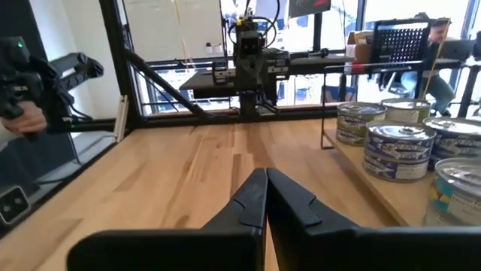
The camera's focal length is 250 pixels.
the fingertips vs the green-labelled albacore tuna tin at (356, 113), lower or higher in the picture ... lower
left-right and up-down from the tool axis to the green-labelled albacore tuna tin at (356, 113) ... right: 18.8 centimetres, down: 5.9 centimetres
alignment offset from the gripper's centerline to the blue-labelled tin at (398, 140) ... right: 18.8 centimetres, down: 6.0 centimetres
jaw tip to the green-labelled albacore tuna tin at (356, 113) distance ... 38.5 centimetres
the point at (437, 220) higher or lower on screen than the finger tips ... lower
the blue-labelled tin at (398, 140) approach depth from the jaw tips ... 20.0 centimetres
